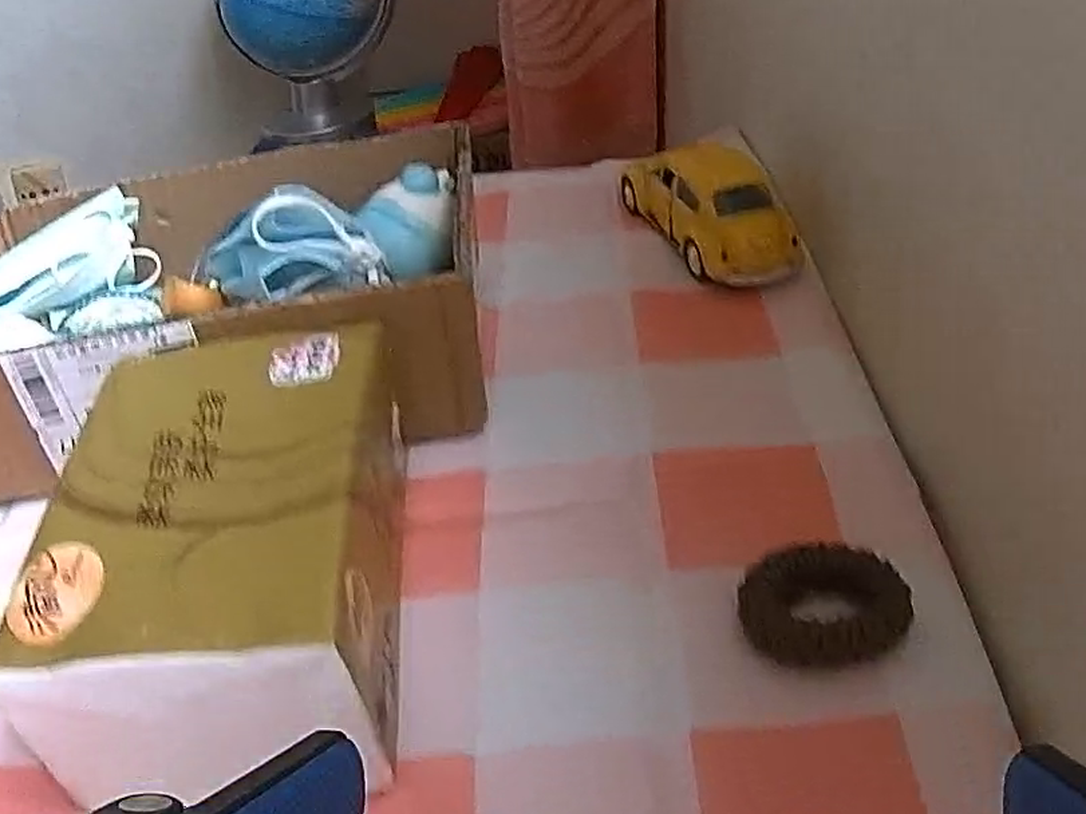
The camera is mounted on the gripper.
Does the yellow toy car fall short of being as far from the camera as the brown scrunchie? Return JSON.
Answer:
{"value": "no"}
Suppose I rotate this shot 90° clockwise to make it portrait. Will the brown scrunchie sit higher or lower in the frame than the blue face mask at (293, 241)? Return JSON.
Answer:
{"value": "lower"}
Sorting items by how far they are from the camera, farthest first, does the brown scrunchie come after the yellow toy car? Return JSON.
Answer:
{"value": "yes"}
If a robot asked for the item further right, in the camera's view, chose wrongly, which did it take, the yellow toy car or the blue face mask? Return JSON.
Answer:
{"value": "the blue face mask"}
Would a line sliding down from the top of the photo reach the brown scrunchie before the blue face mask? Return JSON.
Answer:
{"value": "no"}
